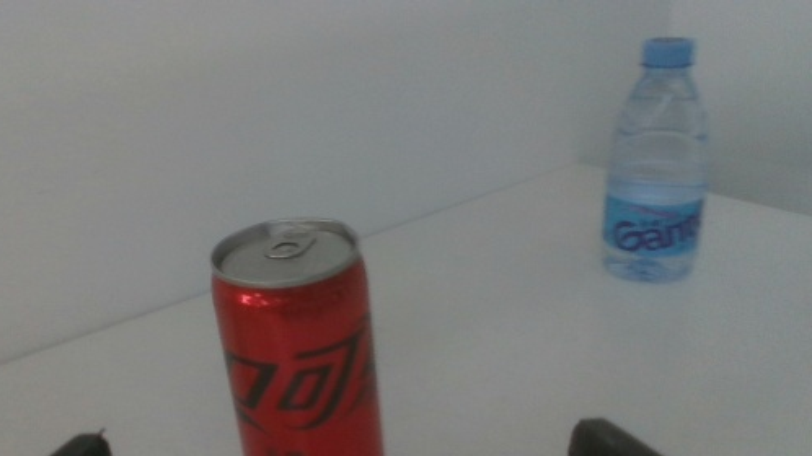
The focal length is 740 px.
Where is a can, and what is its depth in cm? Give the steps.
Location: (297, 399)
Endpoints: (234, 411), (377, 398)
Apparent size = sqrt((377 - 234)**2 + (411 - 398)**2) = 144 px
True size ~ 5.2 cm
Depth = focal length * true size / apparent size = 740 * 5.2 / 144 = 26.7 cm
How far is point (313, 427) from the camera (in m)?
0.257
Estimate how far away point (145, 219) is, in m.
0.543
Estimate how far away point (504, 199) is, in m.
0.701
